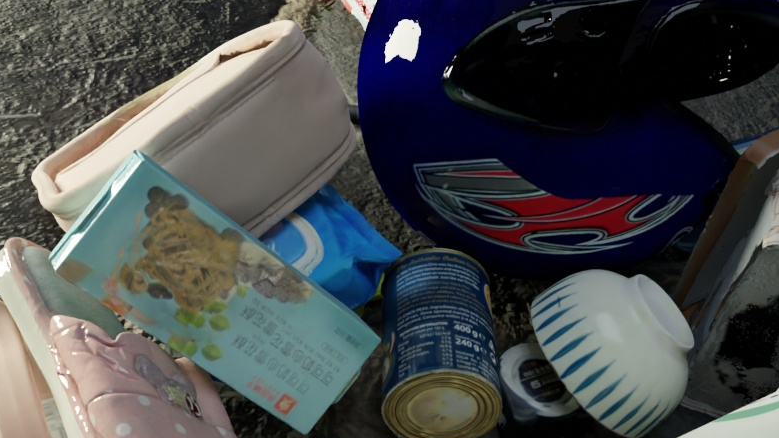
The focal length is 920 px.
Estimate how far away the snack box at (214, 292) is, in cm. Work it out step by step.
Edge pixels: (89, 204), (344, 395)
True size ≈ 18.0 cm
Size in pixels = √((344 - 89)² + (395 - 204)²) = 319 px
Distance from the camera = focal length × true size / size in pixels = 920 × 18.0 / 319 = 51.9 cm
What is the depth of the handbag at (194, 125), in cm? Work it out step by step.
Edge pixels: (59, 227), (326, 61)
True size ≈ 21.5 cm
Size in pixels = √((326 - 59)² + (227 - 61)²) = 314 px
Distance from the camera = focal length × true size / size in pixels = 920 × 21.5 / 314 = 63.0 cm
